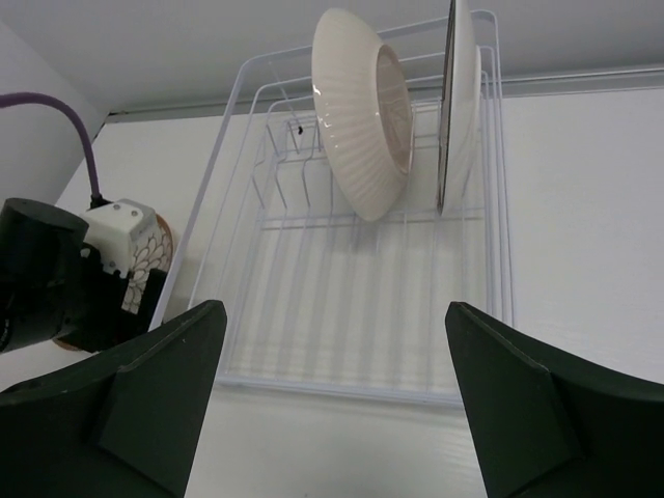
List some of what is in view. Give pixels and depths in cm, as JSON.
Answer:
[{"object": "upright plate", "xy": [460, 104], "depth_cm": 30.8}, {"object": "tilted plate", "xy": [363, 114], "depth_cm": 34.2}]

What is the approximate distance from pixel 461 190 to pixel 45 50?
2.680 ft

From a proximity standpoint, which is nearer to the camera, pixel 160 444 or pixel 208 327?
pixel 160 444

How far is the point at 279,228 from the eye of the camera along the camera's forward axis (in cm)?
52.2

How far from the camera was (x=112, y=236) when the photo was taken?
1.211ft

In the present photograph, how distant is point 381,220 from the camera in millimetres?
481

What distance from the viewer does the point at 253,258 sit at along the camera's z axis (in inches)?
20.17

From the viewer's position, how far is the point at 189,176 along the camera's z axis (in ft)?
2.06

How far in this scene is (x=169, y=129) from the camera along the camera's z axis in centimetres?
70.6

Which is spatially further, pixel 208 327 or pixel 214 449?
pixel 214 449

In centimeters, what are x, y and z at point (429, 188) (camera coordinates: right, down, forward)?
(10.5, -7.7, 48.2)

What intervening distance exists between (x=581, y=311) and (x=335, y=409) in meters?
0.24

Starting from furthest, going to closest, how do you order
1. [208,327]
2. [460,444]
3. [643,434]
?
[460,444] → [208,327] → [643,434]

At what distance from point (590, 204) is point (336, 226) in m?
0.27

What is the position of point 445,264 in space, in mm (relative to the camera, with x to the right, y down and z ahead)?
(111, 11, 429)

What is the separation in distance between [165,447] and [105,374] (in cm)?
3.1

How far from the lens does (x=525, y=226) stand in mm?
422

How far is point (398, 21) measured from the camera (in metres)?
0.53
